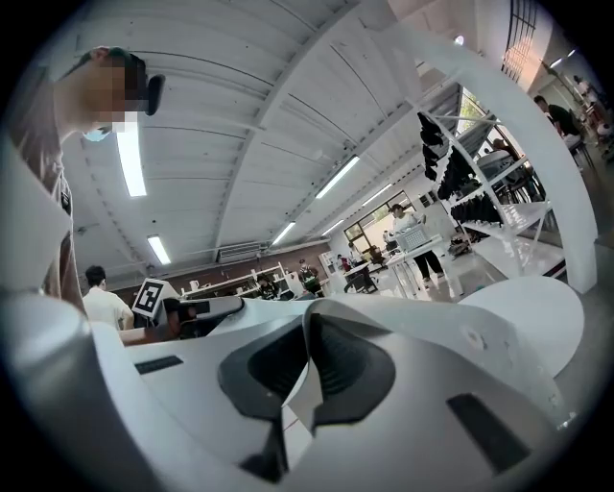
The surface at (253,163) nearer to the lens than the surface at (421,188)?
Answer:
yes
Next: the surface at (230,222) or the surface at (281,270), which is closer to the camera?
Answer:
surface at (230,222)
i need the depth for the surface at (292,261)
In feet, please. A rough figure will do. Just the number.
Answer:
18
